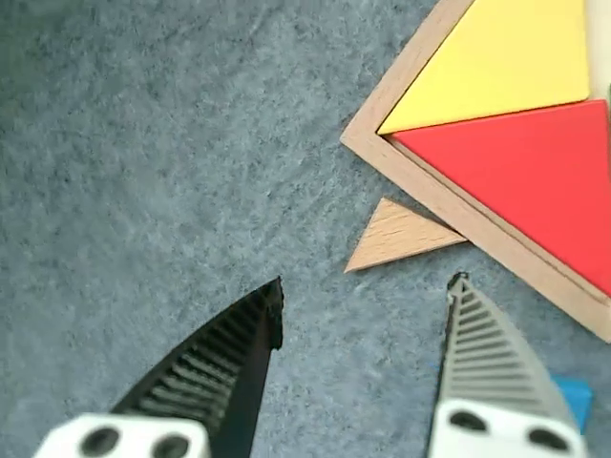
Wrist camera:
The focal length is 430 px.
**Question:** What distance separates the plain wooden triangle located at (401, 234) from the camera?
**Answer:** about 163 mm

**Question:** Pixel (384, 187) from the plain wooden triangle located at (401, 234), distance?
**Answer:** about 21 mm

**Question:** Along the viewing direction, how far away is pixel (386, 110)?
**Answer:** about 158 mm

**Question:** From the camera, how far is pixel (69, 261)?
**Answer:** about 222 mm

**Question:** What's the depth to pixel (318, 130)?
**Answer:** about 175 mm

